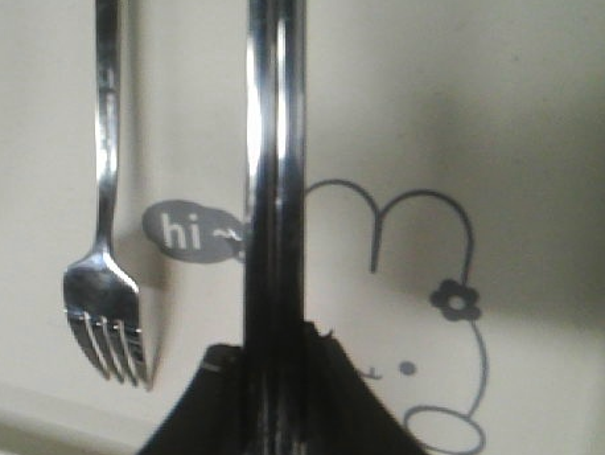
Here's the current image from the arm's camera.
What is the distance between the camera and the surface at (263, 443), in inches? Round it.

4 in from the camera.

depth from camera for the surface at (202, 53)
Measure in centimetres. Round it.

Estimated at 17 cm.

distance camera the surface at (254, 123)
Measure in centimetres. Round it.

About 11 cm from the camera.

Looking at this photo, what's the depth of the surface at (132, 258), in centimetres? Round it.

19 cm from the camera.

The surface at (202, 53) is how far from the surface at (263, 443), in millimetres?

approx 101 mm

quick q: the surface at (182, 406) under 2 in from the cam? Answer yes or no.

No.

